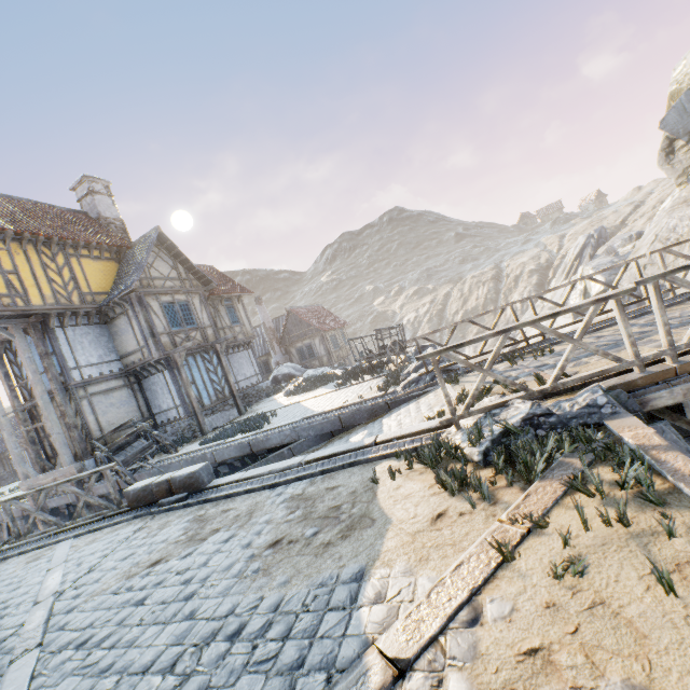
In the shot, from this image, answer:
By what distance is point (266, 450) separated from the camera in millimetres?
10727

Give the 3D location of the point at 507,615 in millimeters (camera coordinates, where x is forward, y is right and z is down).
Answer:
(2205, 1037, 1726)

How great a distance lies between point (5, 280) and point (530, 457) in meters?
16.9

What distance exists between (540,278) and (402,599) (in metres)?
56.6

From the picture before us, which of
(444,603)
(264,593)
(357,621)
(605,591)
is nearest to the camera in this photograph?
(605,591)

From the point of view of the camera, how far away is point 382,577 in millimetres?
2932

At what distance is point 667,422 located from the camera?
14.2 feet

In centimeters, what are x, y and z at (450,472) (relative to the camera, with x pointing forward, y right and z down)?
(378, 115, 140)

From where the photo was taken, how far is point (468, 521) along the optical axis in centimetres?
324

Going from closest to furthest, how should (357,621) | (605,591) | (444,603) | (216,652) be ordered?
1. (605,591)
2. (444,603)
3. (357,621)
4. (216,652)

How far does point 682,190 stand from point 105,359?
130 feet

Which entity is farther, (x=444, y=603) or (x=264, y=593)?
(x=264, y=593)

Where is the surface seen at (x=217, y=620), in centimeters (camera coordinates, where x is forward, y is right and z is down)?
(316, -117, 252)

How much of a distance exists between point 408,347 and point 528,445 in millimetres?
12260

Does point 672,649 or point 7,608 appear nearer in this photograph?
point 672,649

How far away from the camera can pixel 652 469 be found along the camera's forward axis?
9.91 feet

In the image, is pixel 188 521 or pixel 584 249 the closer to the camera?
pixel 188 521

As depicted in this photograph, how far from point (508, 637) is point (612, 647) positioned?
20.6 inches

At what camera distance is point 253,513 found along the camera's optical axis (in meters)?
5.20

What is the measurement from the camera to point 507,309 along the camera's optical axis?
164 feet

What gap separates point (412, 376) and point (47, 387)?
14.8 metres

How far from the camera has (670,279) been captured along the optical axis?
4484 mm

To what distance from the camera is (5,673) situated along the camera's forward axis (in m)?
3.50
